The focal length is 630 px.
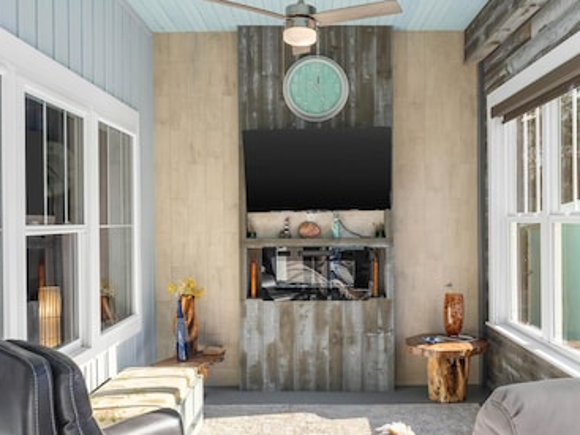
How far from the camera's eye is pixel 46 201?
3448 millimetres

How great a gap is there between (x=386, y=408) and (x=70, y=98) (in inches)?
121

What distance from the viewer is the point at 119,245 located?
15.6 feet

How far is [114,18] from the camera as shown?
4.55 m

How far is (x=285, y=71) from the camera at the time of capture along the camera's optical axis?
5429mm

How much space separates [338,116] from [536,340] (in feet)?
7.90

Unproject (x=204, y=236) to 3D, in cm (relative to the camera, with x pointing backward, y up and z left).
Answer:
(-557, -17, 74)

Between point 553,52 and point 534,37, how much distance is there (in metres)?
0.45

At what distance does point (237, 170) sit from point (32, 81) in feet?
8.35

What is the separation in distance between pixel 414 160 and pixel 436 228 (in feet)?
2.04

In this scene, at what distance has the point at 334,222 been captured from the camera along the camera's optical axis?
17.8 ft

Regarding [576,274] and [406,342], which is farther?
[406,342]

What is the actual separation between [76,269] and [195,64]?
2392 mm

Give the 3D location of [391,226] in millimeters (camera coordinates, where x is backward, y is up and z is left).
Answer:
(-5323, -81, -862)

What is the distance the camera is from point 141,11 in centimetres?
501

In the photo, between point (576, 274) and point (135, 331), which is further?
point (135, 331)

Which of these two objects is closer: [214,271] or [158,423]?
[158,423]

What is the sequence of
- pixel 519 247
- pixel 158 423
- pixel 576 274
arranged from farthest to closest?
pixel 519 247 > pixel 576 274 > pixel 158 423

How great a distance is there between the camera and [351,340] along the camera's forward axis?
5298 millimetres

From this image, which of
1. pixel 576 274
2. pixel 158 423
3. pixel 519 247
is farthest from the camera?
pixel 519 247

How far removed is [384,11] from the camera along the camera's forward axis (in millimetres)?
3728

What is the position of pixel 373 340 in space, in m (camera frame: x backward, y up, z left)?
(-5.28, -1.04, -0.71)

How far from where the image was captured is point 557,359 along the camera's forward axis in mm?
3686
